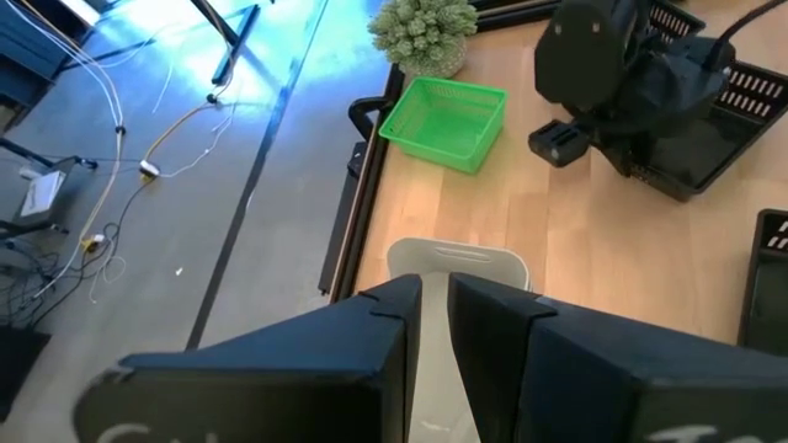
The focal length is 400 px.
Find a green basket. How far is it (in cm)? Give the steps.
Position in the image: (445, 122)
Edge pixels: (396, 104), (497, 135)
Size in pixels = √((497 − 396)² + (135 − 104)²) = 106 px
Physical size ≈ 15.7 cm
Depth = focal length × physical size ÷ size in pixels = 400 × 15.7 ÷ 106 = 59.2 cm
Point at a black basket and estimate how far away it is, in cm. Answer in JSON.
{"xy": [765, 309], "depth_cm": 36.8}
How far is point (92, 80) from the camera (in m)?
3.208
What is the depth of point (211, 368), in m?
0.041
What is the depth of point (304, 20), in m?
2.406
